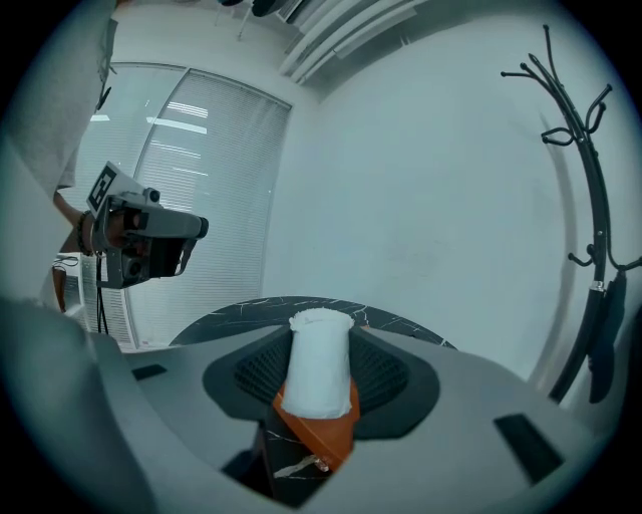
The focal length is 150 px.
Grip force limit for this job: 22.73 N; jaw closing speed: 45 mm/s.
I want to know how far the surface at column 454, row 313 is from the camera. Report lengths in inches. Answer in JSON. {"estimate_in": 17.3}
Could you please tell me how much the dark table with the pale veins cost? Sorry, the photo can't tell me its price.
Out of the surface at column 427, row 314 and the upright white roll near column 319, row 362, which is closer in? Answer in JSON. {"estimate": "upright white roll near column 319, row 362"}
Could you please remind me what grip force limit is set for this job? The grip force limit is set to 22.73 N.
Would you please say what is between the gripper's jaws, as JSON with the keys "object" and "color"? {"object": "upright roll", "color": "white"}
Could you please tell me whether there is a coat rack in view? Yes, on the right.
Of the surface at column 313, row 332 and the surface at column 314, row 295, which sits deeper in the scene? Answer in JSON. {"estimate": "surface at column 314, row 295"}
